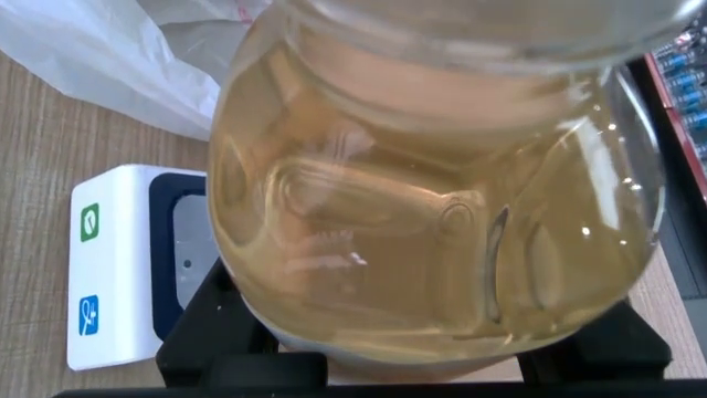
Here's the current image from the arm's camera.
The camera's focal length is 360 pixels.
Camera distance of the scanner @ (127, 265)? 6.4 in.
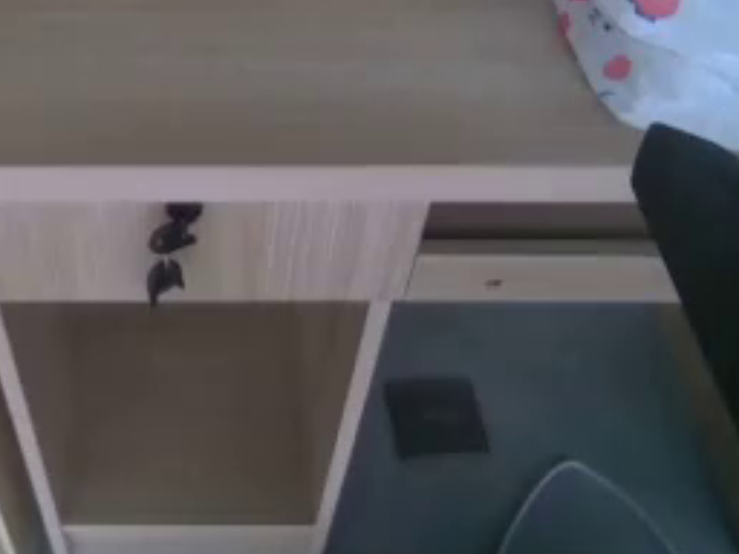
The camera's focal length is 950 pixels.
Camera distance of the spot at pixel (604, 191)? 22.0 in.
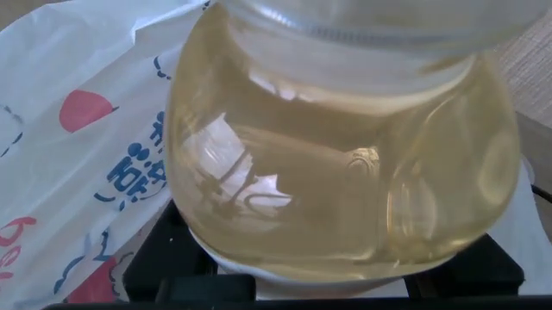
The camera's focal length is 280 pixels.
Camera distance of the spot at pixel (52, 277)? 5.6 in.
